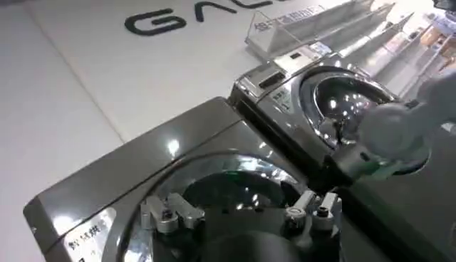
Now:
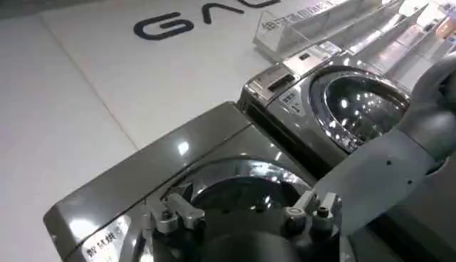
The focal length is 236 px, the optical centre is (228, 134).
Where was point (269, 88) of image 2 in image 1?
[260, 85]
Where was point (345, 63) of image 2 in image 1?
[335, 64]
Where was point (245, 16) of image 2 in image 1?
[237, 15]
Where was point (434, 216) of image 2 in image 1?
[415, 213]
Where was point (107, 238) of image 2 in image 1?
[90, 230]
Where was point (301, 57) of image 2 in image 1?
[291, 56]
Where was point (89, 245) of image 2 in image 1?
[71, 238]
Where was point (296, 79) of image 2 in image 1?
[286, 77]
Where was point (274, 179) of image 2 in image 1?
[263, 174]
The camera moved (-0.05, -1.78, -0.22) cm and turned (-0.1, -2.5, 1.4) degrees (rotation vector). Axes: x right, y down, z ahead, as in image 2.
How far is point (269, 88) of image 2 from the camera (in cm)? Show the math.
Match in image 1: (260, 85)
Lens distortion: small
Without the rotation = (260, 85) rotated by (0.1, 2.5, -1.4) degrees = (269, 83)
Shift in y = 83 - 88 = -5 px, too small to triangulate
Estimated depth: about 93.9 cm
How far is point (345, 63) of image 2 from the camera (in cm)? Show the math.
Match in image 1: (335, 64)
Lens distortion: small
Without the rotation = (335, 64) rotated by (0.1, 2.5, -1.4) degrees = (346, 59)
Shift in y = 59 - 63 = -4 px, too small to triangulate
Estimated depth: about 115.2 cm
